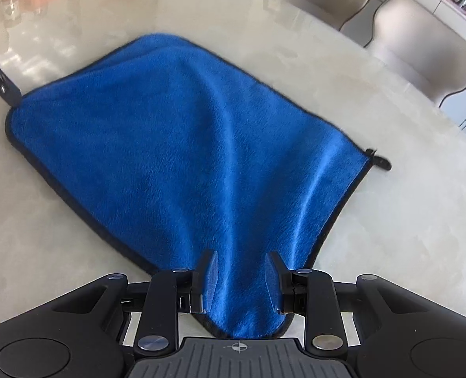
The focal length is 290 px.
distance from camera to the surface at column 32, row 143? Give it in inches.
9.7 inches.
Of the surface at column 436, row 15 and the towel at column 177, row 150, which one is farther from the camera?
The surface at column 436, row 15.
Which is further into the scene, the surface at column 202, row 140 or the surface at column 69, row 236?
The surface at column 202, row 140.
Depth to the surface at column 175, row 161, please. Give it in inches.
10.8 inches.
The surface at column 68, row 339 is how far from the camera? Give it in inches.
2.1 inches.
Camera distance of the surface at column 374, row 280? Give it in inches.
3.3 inches.
